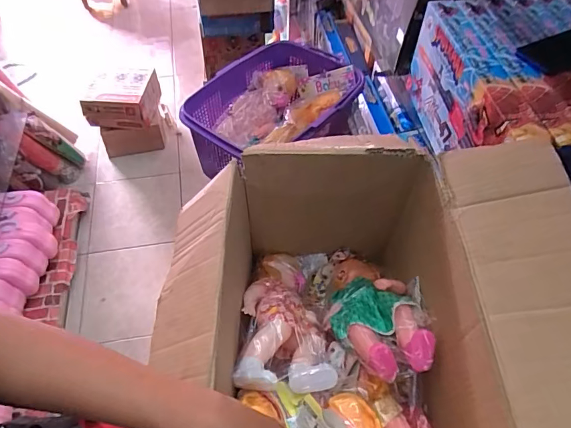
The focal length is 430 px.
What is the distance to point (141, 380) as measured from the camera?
0.387 metres

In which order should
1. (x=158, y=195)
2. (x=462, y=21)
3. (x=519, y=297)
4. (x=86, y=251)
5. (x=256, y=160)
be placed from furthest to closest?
1. (x=158, y=195)
2. (x=86, y=251)
3. (x=462, y=21)
4. (x=256, y=160)
5. (x=519, y=297)

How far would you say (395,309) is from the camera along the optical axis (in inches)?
24.96

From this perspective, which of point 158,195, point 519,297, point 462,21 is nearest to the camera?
point 519,297

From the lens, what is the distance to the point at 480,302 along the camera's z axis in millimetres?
493

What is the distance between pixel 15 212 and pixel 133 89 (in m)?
0.725

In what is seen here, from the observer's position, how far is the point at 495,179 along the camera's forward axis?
22.63 inches

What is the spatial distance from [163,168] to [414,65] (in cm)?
131.0

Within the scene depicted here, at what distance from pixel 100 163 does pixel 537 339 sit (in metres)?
1.874

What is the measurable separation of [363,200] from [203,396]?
420 mm

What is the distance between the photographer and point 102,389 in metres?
0.369

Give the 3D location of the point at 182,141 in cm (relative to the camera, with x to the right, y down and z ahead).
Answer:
(-52.5, -36.9, 213.8)

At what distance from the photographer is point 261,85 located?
1079mm

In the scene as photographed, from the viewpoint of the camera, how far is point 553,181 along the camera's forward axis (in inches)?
21.32

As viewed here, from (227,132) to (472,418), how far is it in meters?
0.781

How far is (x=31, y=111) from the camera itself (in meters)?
1.650

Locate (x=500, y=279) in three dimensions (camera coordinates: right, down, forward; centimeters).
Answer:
(24.3, 7.5, 50.4)

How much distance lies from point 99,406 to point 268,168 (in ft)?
1.312

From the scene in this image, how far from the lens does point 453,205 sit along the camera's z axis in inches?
22.58

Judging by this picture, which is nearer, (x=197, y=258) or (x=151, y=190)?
(x=197, y=258)

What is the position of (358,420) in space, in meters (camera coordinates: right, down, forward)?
(0.089, 0.255, 0.533)

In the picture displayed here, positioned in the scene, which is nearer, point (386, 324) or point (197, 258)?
point (197, 258)

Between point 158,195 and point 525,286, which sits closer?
point 525,286
